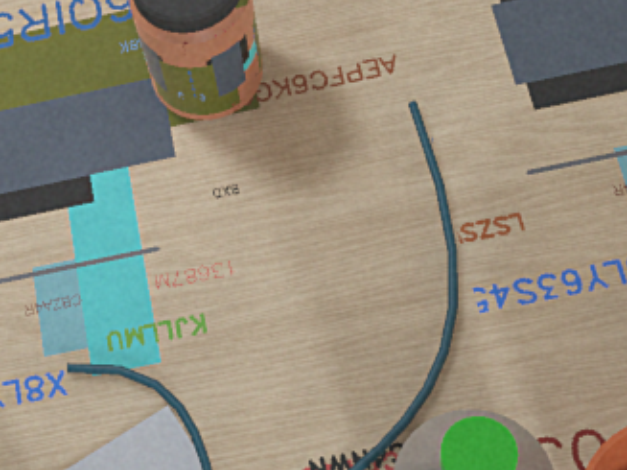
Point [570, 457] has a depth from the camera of 31 inches.
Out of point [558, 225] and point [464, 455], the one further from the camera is point [558, 225].
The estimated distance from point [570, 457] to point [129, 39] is 14 inches.
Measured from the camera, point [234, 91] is 34 inches away.
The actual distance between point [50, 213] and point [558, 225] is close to 11 inches.
